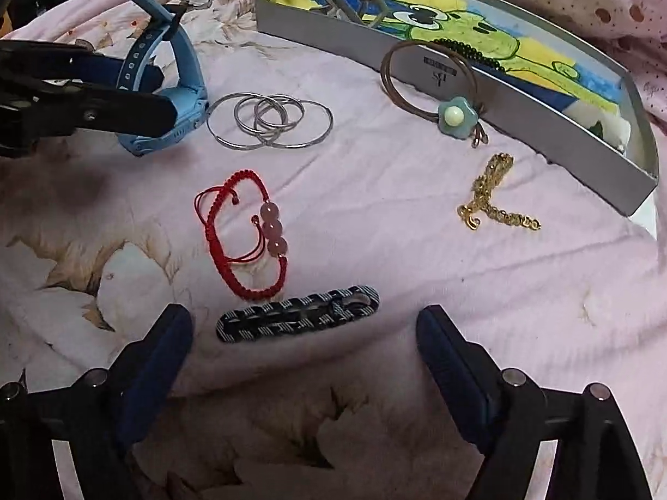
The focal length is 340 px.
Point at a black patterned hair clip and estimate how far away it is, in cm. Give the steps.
Location: (299, 320)
Endpoints: (216, 331), (379, 300)
Size in the image = sqrt((379 - 216)^2 + (331 - 300)^2) = 166 px
True size ≈ 5.9 cm
Distance = focal length * true size / size in the image = 340 * 5.9 / 166 = 12.1 cm
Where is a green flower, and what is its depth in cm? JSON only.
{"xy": [452, 113], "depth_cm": 16.9}
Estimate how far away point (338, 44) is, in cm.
22.9
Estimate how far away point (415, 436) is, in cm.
8.5
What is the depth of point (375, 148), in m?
0.169
